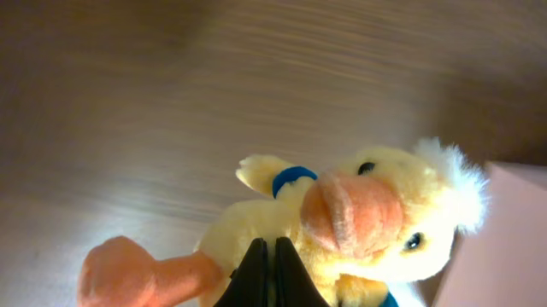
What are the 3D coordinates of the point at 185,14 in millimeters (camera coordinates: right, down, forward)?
(-75, -117, 229)

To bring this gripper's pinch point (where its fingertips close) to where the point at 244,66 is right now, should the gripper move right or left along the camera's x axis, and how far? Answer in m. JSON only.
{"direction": "left", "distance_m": 0.027}

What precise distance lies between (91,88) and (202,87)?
0.338 ft

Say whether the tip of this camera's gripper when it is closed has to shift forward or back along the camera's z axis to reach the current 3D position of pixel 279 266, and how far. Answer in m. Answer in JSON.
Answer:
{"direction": "back", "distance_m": 0.023}

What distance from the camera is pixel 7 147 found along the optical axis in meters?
0.272

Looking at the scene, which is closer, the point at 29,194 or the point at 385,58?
the point at 385,58

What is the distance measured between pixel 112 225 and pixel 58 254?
3.16 inches

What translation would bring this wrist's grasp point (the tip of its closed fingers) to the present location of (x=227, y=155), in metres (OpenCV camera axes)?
(-0.045, -0.032, 0.169)

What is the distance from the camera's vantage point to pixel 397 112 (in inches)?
9.65

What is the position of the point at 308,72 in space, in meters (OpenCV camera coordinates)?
(0.028, -0.071, 0.238)

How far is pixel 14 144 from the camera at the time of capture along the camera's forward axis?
0.271 m

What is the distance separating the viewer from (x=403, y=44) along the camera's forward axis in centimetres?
22.8

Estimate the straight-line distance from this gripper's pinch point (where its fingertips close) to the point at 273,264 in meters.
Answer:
0.016

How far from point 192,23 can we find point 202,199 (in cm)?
16.3

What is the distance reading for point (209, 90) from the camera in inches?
9.72

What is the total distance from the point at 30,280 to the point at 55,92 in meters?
0.231

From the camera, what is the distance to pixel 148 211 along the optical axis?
287 millimetres

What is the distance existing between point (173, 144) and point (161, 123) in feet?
0.074

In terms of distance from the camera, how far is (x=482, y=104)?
240 mm

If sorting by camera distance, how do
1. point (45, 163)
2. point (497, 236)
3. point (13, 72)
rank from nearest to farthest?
point (497, 236) → point (13, 72) → point (45, 163)

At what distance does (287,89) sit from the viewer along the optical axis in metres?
0.244

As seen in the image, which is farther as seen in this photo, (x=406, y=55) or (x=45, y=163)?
(x=45, y=163)

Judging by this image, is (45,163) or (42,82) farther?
(45,163)

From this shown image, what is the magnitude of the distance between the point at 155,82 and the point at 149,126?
4.2 centimetres

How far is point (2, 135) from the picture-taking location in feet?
0.880

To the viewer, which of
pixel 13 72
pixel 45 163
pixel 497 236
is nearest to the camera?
pixel 497 236

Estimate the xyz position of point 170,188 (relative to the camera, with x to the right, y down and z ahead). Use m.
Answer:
(-0.106, 0.035, 0.278)
